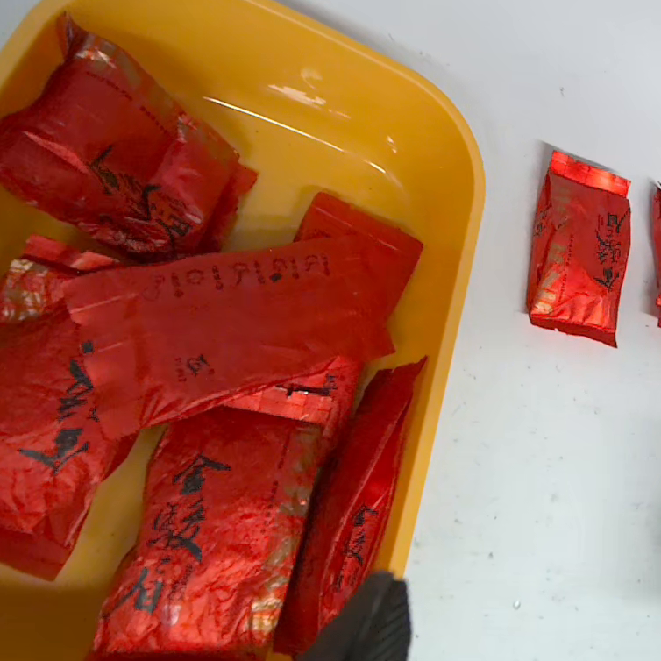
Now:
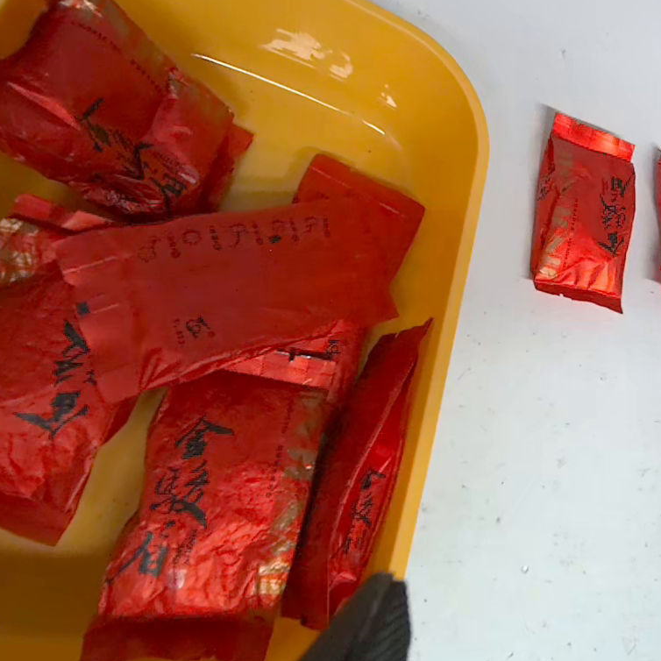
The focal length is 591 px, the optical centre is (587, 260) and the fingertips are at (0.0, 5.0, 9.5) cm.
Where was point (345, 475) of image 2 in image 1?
[339, 511]
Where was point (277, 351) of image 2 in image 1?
[275, 388]
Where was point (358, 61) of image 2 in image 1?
[361, 103]
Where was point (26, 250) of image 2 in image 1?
[36, 290]
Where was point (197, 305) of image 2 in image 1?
[198, 343]
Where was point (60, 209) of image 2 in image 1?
[70, 250]
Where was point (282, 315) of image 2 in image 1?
[281, 351]
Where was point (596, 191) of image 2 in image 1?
[592, 227]
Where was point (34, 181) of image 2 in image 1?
[46, 223]
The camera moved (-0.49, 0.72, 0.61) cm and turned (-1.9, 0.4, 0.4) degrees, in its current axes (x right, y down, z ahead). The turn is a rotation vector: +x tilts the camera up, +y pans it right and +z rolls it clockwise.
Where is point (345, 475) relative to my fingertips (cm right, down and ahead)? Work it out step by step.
Match in image 1: (339, 511)
Lens distortion: small, but non-square pixels can throw off triangulation
Estimated depth ≈ 20.6 cm
Right of the camera ≈ -8.4 cm
Down from the camera ≈ 7.0 cm
Offset = (right, down, depth) - fingertips = (-8.4, 7.0, 20.6) - (0.0, 5.0, 9.5) = (-8.4, 2.0, 11.1) cm
Between the fingers? no
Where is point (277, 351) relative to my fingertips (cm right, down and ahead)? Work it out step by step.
Match in image 1: (275, 388)
Lens distortion: small, but non-square pixels can throw off triangulation
Estimated depth ≈ 22.7 cm
Right of the camera ≈ -11.9 cm
Down from the camera ≈ 3.3 cm
Offset = (right, down, depth) - fingertips = (-11.9, 3.3, 22.7) - (0.0, 5.0, 9.5) = (-11.9, -1.7, 13.2) cm
Between the fingers? no
